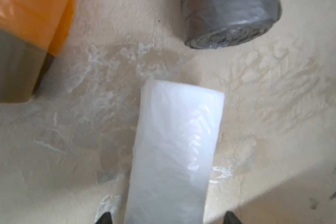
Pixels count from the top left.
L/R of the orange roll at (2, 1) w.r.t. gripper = left
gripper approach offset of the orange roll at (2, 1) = 0.7in
